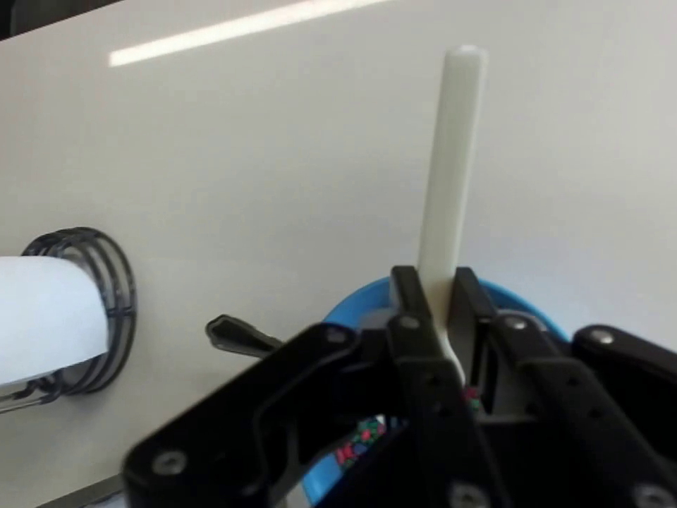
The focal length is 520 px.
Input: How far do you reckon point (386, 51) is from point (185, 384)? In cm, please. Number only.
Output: 31.5
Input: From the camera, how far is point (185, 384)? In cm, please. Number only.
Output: 44.7
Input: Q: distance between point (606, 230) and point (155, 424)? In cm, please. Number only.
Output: 39.6
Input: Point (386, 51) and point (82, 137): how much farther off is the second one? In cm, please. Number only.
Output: 17.0
